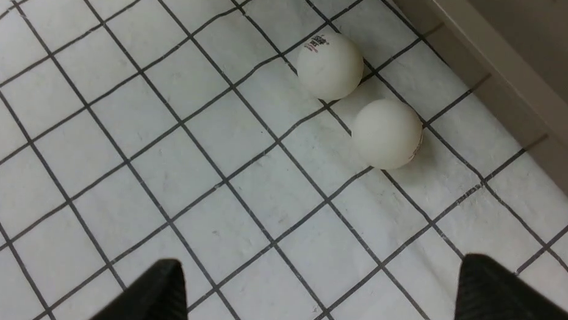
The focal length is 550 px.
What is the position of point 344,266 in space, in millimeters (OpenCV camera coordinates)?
(34, 59, 307)

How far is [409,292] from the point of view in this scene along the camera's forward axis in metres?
0.299

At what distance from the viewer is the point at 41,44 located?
373mm

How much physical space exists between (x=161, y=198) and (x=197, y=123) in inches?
2.03

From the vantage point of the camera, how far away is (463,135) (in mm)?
330

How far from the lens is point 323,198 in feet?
1.058

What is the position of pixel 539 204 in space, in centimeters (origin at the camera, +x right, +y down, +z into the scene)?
(14.5, 2.5, 31.2)

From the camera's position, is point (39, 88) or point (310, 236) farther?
point (39, 88)

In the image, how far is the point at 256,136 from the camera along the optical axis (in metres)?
0.339

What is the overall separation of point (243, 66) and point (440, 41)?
0.125 m

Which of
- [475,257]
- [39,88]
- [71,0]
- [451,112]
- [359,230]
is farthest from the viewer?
[71,0]

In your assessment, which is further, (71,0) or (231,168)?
(71,0)

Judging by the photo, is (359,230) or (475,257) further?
(359,230)

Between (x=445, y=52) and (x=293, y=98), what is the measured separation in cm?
9.8

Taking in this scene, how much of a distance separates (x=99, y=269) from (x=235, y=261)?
0.077 metres

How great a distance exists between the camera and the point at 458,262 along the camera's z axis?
30.3 centimetres

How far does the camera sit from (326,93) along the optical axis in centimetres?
32.5

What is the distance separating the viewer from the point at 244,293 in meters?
0.306

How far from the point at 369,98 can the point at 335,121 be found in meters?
0.027

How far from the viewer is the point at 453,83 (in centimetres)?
34.4

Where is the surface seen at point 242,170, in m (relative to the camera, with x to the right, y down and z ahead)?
(-0.025, 0.006, 0.332)

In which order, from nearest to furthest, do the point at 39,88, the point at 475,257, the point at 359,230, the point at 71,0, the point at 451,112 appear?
the point at 475,257, the point at 359,230, the point at 451,112, the point at 39,88, the point at 71,0

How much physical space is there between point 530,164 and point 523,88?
0.094 metres
